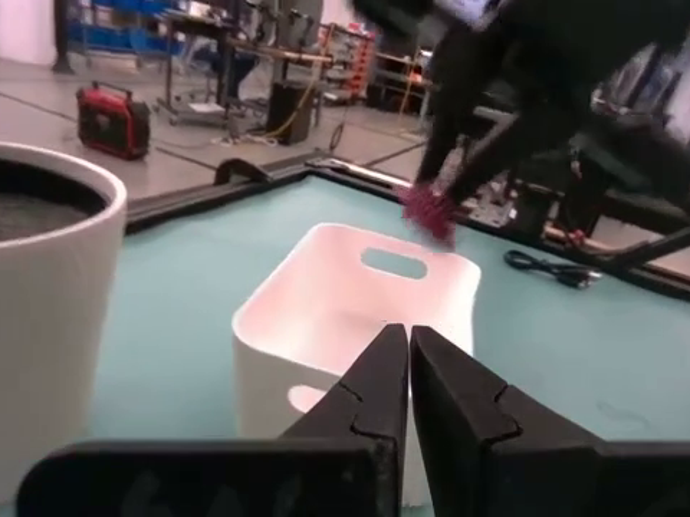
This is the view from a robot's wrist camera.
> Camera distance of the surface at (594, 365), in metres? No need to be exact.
about 0.48 m
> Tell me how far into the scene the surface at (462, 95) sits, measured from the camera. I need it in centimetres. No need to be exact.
about 21 cm
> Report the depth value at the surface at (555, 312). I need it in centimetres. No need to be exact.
about 59 cm
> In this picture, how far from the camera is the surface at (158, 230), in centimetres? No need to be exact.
about 55 cm
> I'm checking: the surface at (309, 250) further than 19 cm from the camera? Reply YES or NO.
YES
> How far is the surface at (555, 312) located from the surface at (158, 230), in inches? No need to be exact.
about 20 in
